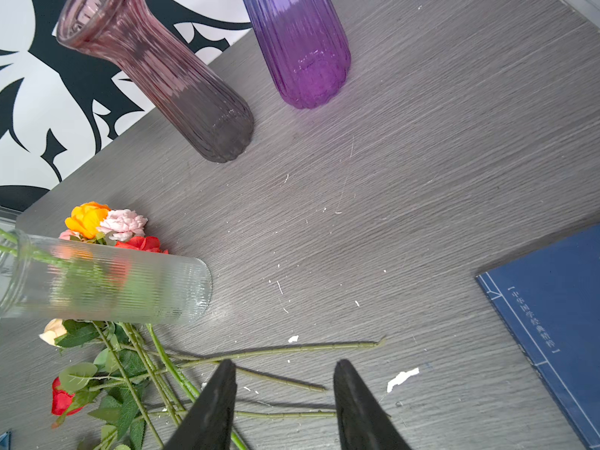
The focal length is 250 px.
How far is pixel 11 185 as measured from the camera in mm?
622

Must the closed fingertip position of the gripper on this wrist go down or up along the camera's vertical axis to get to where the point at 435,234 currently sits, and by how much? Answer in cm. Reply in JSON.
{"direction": "up", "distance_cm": 4.2}

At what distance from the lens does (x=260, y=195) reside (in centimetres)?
35.5

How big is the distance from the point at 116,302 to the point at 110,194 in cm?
37.3

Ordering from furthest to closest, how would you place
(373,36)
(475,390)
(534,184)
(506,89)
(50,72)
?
(50,72) → (373,36) → (506,89) → (534,184) → (475,390)

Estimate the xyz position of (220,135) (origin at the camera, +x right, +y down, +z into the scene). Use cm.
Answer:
(-11.3, -11.6, 34.7)

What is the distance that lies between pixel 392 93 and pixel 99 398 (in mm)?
593

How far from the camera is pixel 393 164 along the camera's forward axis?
0.960ft

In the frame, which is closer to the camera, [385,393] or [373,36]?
[385,393]

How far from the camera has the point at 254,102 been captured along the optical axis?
1.348 ft

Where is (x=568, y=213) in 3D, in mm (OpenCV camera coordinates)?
(225, -9, 222)

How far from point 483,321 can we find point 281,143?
0.986 ft

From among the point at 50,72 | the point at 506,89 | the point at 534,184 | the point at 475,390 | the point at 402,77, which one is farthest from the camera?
the point at 50,72

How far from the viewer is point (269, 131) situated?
0.38m

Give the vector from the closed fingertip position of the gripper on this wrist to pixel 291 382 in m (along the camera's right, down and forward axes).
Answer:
(-0.004, 0.109, 0.177)

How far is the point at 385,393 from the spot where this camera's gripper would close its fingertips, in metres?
0.19

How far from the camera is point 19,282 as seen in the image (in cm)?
17.6

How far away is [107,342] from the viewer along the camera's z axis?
0.36 m

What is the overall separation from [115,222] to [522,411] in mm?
526

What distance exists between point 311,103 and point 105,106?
1.607 feet

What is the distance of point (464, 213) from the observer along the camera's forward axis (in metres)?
0.25

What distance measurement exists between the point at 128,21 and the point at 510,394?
0.45 meters

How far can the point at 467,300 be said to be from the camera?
232 mm

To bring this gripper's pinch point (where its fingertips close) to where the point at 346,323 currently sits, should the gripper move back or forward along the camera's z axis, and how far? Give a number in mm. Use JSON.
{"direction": "forward", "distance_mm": 173}

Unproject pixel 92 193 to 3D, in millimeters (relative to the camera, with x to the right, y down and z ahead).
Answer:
(-466, -67, 542)

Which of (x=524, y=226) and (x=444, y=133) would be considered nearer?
(x=524, y=226)

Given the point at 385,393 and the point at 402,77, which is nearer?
the point at 385,393
